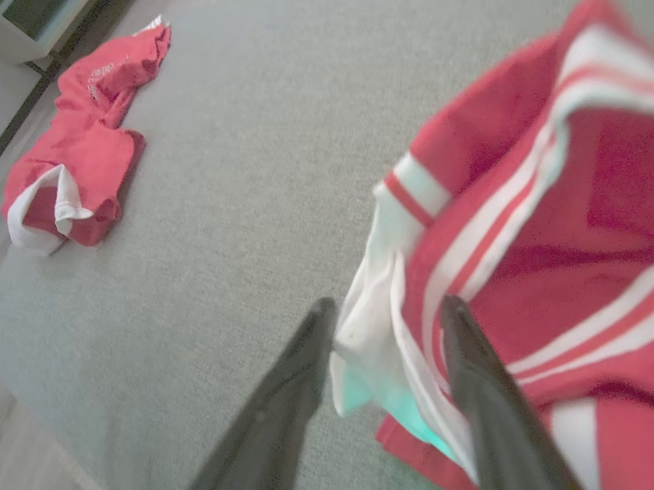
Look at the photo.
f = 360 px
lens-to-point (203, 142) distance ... 0.311 metres.
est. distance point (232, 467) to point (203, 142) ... 0.287 metres.
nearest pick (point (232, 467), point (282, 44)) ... Point (232, 467).
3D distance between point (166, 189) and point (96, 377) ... 0.151 metres.
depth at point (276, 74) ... 0.302 metres.
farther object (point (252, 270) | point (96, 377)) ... Point (96, 377).
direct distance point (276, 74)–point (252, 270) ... 0.167 metres.
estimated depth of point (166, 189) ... 0.311 metres.
